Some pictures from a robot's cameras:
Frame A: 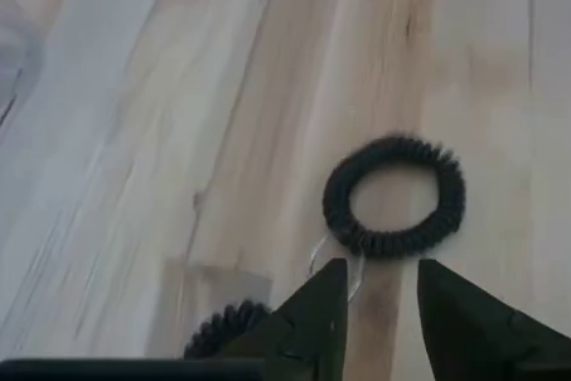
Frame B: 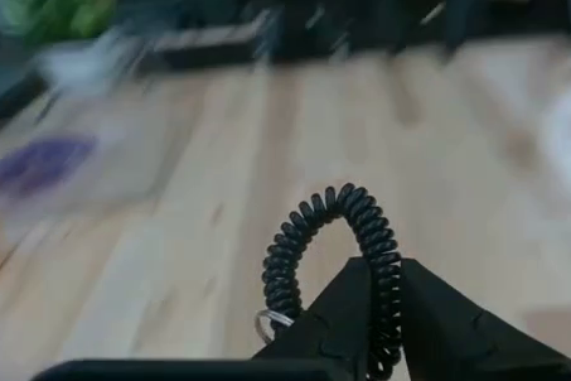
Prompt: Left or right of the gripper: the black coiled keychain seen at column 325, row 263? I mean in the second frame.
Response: left

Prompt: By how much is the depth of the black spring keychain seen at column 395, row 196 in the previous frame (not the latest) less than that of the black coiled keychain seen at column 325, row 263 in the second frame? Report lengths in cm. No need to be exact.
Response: 12

